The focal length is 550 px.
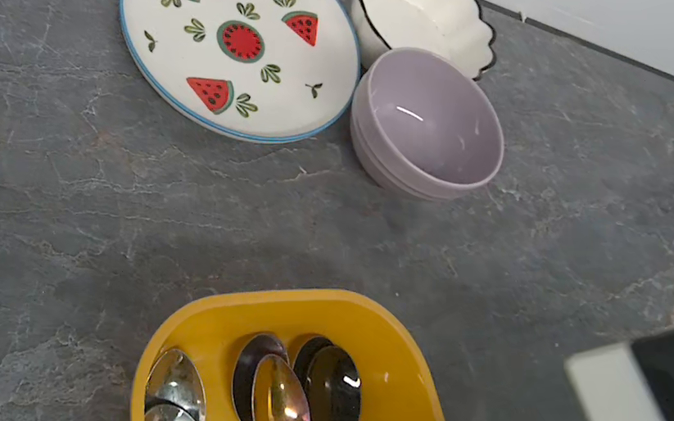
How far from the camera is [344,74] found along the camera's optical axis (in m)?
0.468

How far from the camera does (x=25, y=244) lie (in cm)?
30.2

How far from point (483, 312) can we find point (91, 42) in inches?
13.87

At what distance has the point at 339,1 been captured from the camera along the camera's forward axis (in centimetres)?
52.5

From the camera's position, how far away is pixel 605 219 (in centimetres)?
57.6

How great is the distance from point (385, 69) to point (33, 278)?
11.29 inches

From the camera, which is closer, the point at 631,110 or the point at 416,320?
the point at 416,320

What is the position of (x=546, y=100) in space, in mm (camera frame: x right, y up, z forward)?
(206, 110, 614)

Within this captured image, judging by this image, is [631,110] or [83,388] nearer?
[83,388]

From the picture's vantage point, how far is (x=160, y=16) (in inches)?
15.94

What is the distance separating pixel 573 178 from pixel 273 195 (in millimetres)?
316

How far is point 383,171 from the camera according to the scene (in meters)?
0.406

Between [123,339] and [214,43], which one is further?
[214,43]

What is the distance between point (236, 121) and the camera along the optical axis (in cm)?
40.0

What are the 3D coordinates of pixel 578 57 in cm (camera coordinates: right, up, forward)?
(26.2, 16.6, 67.8)

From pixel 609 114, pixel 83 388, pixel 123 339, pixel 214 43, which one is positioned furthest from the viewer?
pixel 609 114

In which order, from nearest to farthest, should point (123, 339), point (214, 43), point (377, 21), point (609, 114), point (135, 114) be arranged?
1. point (123, 339)
2. point (135, 114)
3. point (214, 43)
4. point (377, 21)
5. point (609, 114)

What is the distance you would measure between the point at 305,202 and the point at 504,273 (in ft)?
0.569

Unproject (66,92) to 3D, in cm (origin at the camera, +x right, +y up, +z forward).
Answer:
(-19.0, 7.7, 35.1)

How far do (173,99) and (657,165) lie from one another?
0.522 metres

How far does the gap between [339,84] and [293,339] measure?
0.206m

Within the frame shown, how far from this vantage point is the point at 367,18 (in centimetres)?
46.3

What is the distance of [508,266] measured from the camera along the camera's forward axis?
0.490m
